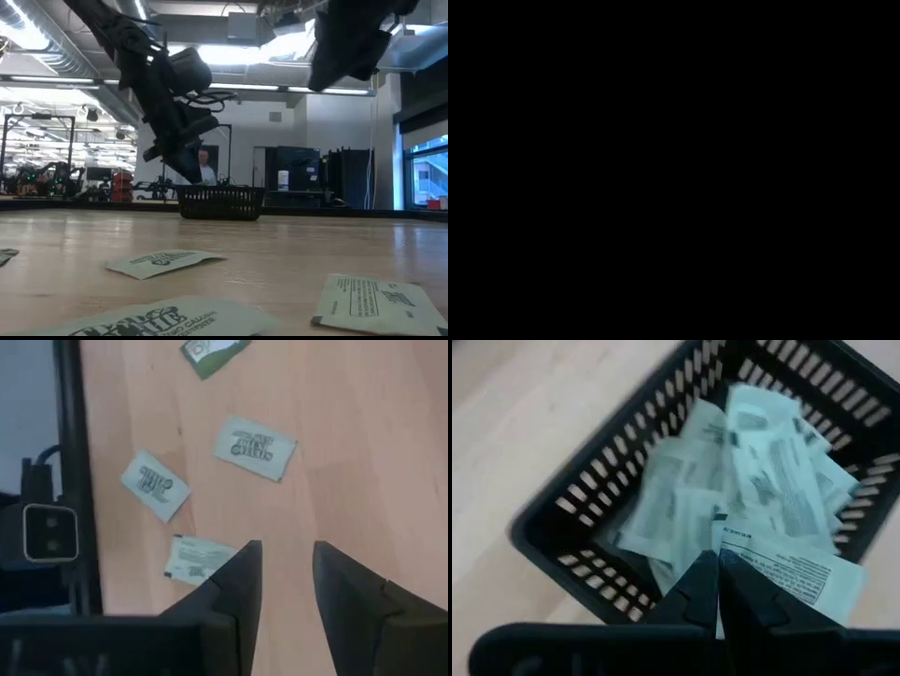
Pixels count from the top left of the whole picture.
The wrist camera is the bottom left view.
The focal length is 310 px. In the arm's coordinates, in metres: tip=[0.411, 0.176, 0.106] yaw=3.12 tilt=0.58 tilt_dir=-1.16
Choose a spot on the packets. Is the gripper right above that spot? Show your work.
Packets: pixel (253, 446)
Spot straight below the gripper: (315, 558)
Error right in the image ≈ -0.045 m
Error up in the image ≈ 0.085 m
Image right, in the arm's axes = (cos(yaw), sin(yaw)) = (cos(3.12), sin(3.12)) = (-1.000, 0.022)
Image up, in the arm's axes = (-sin(yaw), cos(yaw)) = (-0.022, -1.000)
Move = error right × image right + error up × image up = -0.045 × (-1.000, 0.022) + 0.085 × (-0.022, -1.000) = (0.043, -0.086) m
Goal = tip + move = (0.411, 0.176) + (0.043, -0.086) = (0.454, 0.090) m
Length of the move = √(0.043² + (-0.086)²) = 0.096 m
Lined up (within 0.02 m)? 0.096 ≥ 0.02, so no
